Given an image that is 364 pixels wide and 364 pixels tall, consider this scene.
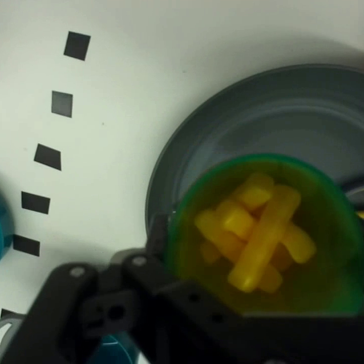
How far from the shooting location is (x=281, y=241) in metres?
0.168

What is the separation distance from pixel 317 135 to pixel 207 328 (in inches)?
10.07

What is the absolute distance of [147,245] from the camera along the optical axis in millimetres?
132

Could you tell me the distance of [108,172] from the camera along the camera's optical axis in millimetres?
336

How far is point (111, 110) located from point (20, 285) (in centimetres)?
21.7

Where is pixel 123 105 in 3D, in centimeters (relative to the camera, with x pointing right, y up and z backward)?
(-4.9, 6.4, -31.3)

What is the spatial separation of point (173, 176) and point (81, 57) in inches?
4.81

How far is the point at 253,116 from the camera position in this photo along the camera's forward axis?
11.76 inches

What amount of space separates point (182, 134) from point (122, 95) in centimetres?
6.4

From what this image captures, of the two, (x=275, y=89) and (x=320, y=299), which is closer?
(x=320, y=299)

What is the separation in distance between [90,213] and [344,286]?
0.257 m

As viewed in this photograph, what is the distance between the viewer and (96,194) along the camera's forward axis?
34.5 centimetres

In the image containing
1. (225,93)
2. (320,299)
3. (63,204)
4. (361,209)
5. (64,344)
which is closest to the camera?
(64,344)

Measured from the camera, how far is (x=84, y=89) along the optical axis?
31.0 cm

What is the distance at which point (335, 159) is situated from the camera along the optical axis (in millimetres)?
311

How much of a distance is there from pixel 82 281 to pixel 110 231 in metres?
0.255

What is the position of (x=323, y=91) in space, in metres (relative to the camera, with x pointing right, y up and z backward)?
(0.106, 0.068, -0.279)

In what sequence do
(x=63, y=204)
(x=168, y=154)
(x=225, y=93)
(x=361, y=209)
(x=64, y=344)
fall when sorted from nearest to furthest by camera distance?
(x=64, y=344) → (x=225, y=93) → (x=168, y=154) → (x=361, y=209) → (x=63, y=204)

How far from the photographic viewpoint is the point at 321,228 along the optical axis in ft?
0.525

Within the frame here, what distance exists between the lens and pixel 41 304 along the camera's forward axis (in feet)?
0.321

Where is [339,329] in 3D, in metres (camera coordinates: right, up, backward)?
(0.038, -0.036, -0.091)

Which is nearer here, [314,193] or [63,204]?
[314,193]

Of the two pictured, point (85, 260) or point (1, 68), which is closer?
point (1, 68)
